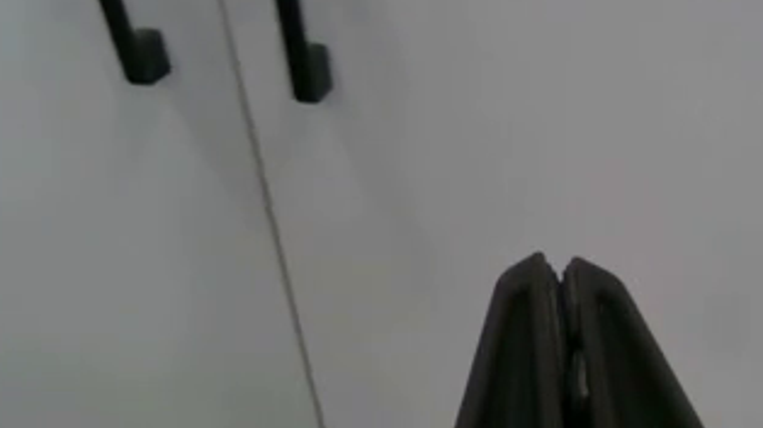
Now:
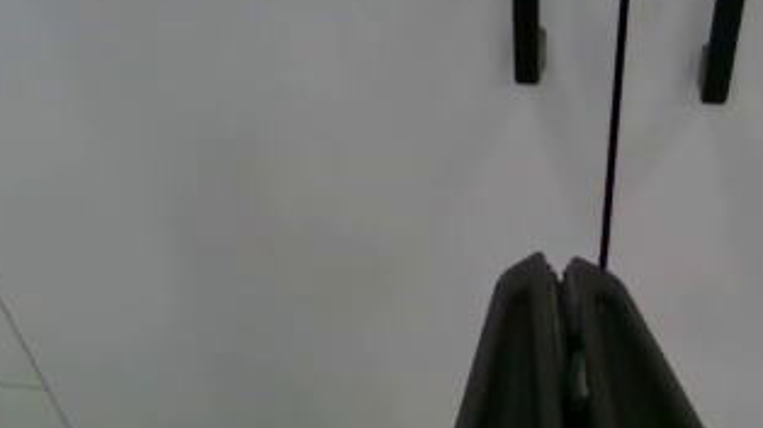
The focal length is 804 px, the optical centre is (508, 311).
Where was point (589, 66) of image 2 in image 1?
[210, 65]
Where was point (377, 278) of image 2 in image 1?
[85, 274]
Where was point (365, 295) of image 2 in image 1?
[79, 290]
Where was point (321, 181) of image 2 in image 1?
[5, 178]
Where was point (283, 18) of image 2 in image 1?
out of view
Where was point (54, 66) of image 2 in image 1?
out of view
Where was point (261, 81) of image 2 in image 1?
out of view
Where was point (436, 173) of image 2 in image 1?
[105, 171]
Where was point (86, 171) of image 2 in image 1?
out of view
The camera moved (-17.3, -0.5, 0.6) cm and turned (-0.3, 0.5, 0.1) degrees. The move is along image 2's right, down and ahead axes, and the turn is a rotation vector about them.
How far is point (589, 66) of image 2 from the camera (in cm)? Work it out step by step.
Same point in image 1: (210, 65)
Lens distortion: small
With the camera's turn undone = (210, 65) rotated by (0.3, -0.5, -0.1) degrees = (201, 60)
Shift in x = 201 - 589 = -388 px
Pixels from centre = 201 - 508 = -307 px
Depth = (focal length * move right - pixels from centre * move ahead) / shift = (804 * (-17.3) - (-307) * 0.6) / (-388) = (-13909.2 - (-184.2)) / (-388) = -13725 / (-388) = 35.4 cm
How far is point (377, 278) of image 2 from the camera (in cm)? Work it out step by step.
Same point in image 1: (85, 274)
Lens distortion: small
With the camera's turn undone = (85, 274) rotated by (0.3, -0.5, -0.1) degrees = (76, 270)
Shift in x = 76 - 377 = -301 px
Pixels from centre = 76 - 508 = -432 px
Depth = (focal length * move right - pixels from centre * move ahead) / shift = (804 * (-17.3) - (-432) * 0.6) / (-301) = (-13909.2 - (-259.2)) / (-301) = -13650 / (-301) = 45.3 cm
